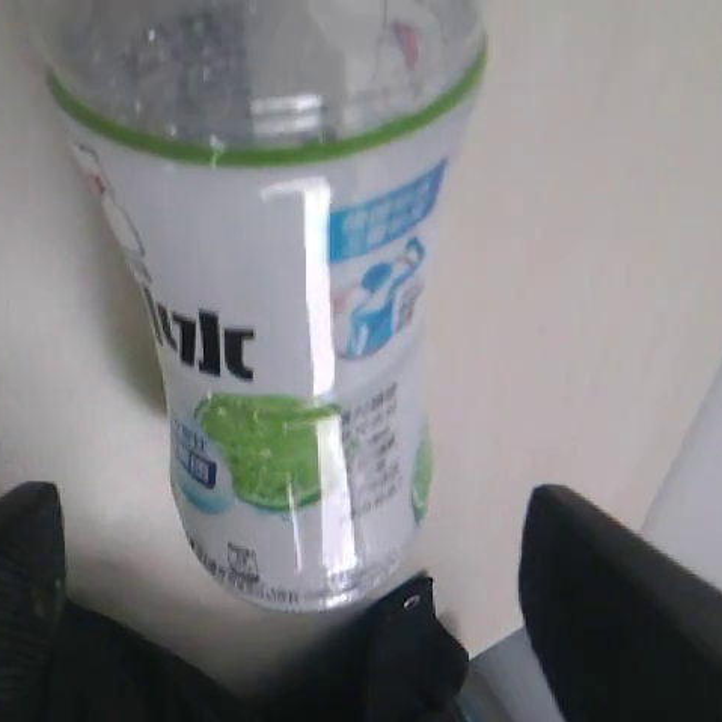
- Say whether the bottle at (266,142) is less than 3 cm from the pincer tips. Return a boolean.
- false
